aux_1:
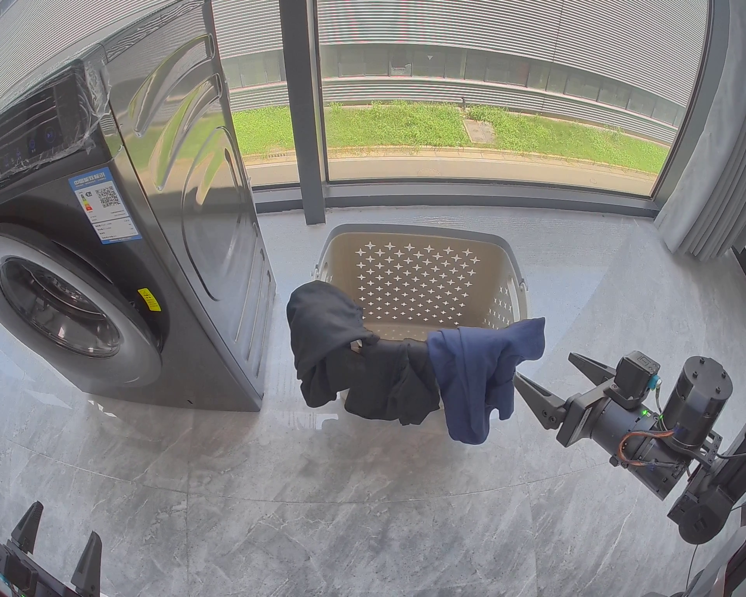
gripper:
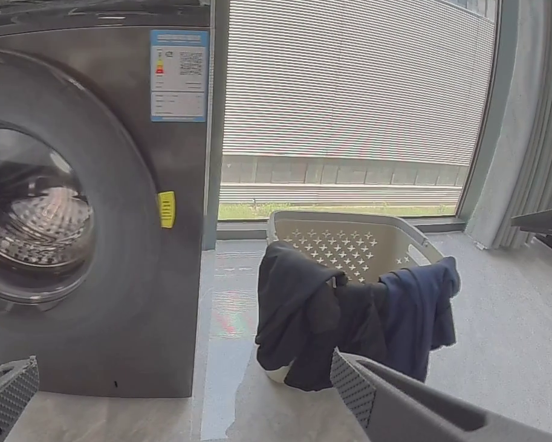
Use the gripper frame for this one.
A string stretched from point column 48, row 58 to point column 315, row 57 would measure 108.2 centimetres.
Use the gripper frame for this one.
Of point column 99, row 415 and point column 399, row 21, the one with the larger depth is point column 399, row 21.
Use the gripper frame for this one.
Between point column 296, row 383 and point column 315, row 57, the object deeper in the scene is point column 315, row 57.
